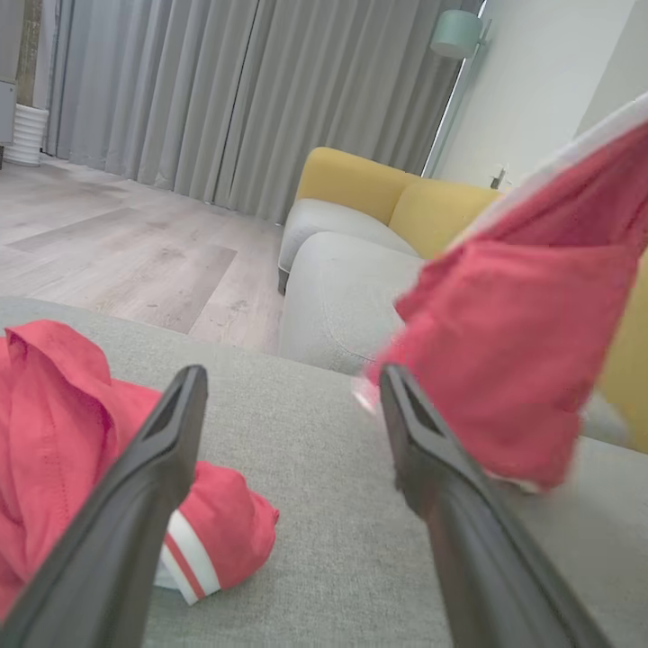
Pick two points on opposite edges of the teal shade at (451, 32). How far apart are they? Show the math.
True size ≈ 27.8 cm
Endpoints: (435, 27), (478, 42)
Size in the image = √((478 - 435)² + (42 - 27)²) = 46 px
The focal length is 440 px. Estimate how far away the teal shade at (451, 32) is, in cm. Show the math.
Depth = focal length · true size / size in the image = 440 · 27.8 / 46 = 265.9 cm
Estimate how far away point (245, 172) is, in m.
3.46
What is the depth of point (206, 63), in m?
3.17
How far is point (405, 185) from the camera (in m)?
2.65
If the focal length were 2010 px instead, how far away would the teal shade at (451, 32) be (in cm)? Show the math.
Depth = focal length · true size / size in the image = 2010 · 27.8 / 46 = 1214.7 cm
